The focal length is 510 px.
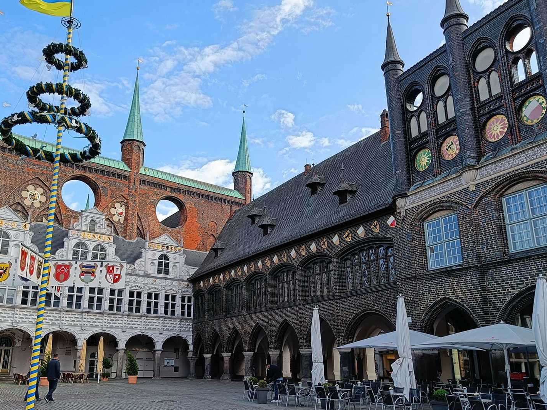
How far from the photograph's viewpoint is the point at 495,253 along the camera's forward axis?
17322mm

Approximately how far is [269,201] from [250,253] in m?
5.76

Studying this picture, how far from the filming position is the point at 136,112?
48.6 m

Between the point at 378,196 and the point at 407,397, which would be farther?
the point at 378,196

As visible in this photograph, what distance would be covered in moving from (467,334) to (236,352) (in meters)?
26.4

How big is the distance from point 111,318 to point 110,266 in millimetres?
4496

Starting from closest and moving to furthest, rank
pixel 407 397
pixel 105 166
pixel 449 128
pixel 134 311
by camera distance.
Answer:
1. pixel 407 397
2. pixel 449 128
3. pixel 134 311
4. pixel 105 166

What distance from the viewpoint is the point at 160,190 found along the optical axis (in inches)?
1877

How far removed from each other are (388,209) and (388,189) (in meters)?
1.48

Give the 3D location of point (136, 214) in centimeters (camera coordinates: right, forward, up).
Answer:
(-1229, 4498, -85)

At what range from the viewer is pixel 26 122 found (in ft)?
38.1

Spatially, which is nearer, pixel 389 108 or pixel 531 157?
pixel 531 157

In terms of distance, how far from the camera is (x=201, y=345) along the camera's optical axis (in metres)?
38.0

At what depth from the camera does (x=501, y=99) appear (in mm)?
18188

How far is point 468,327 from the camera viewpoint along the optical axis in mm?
21250

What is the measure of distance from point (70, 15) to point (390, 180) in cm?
1588

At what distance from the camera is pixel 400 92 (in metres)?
22.7

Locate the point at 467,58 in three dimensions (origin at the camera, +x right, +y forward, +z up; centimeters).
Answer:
(720, 1955, 546)

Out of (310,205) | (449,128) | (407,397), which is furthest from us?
(310,205)

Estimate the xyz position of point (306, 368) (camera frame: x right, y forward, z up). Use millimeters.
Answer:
(1605, 25366, -8144)

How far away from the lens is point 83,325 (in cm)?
3427

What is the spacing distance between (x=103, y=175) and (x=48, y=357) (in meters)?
22.2

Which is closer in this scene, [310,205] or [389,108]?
[389,108]
